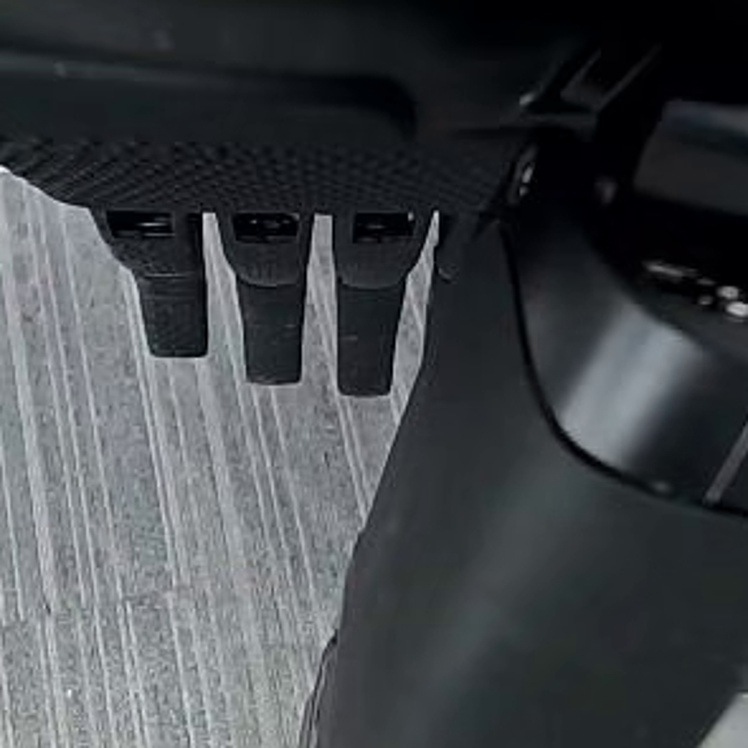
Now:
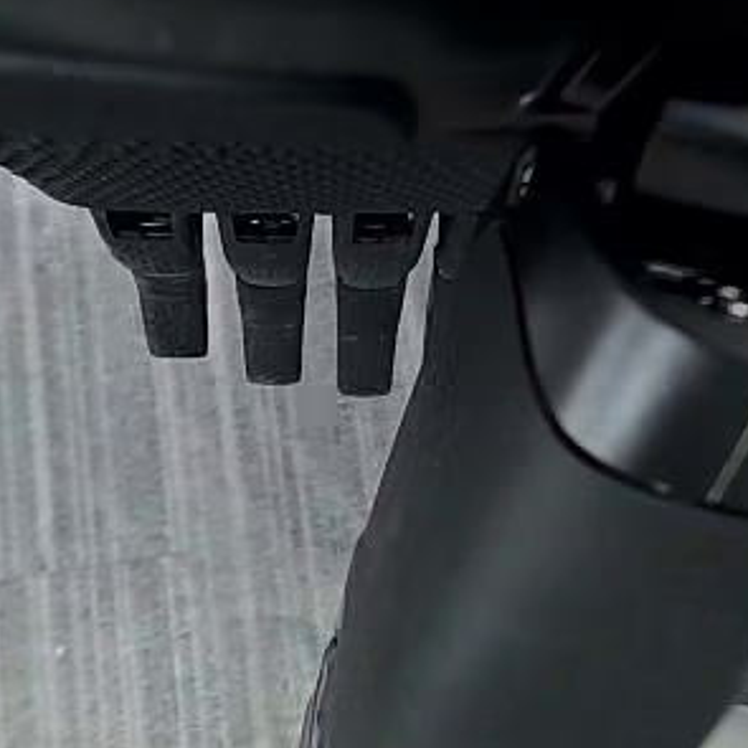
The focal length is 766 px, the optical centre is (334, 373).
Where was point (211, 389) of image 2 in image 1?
[202, 423]
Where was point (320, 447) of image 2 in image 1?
[312, 474]
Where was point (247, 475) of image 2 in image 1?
[243, 505]
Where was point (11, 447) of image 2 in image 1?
[10, 493]
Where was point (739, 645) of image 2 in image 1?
on the gripper
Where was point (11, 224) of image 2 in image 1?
out of view
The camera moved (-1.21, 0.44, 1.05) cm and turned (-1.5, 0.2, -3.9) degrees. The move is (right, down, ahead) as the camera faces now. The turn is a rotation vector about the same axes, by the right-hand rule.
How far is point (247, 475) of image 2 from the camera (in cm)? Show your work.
In image 1: (243, 505)
Lens distortion: small
Corrected for the turn = (243, 505) rotated by (1.5, -0.2, 3.9) degrees = (233, 478)
Shift in x = 233 - 247 = -14 px
Pixels from centre = 233 - 334 = -101 px
Depth = (focal length * move right - pixels from centre * move ahead) / shift = (766 * (-1.21) - (-101) * 1.05) / (-14) = (-926.86 - (-106.05)) / (-14) = -820.81 / (-14) = 58.6 cm
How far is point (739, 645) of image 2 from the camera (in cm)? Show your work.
In image 1: it moves with the camera, so can't triangulate
Estimated depth: about 6.5 cm
